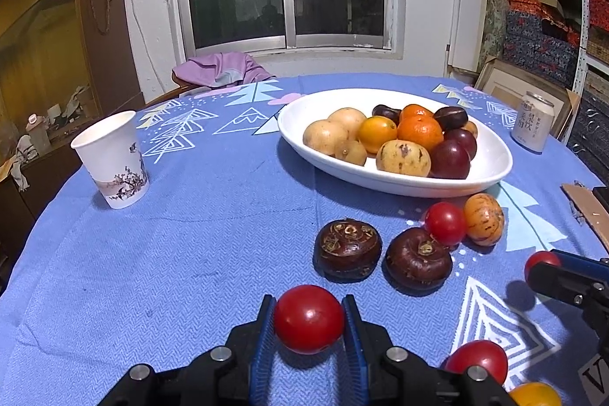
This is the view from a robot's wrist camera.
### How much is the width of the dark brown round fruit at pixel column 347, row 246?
40 millimeters

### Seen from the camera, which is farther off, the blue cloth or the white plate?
The white plate

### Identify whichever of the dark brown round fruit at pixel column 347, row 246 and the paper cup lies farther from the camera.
The paper cup

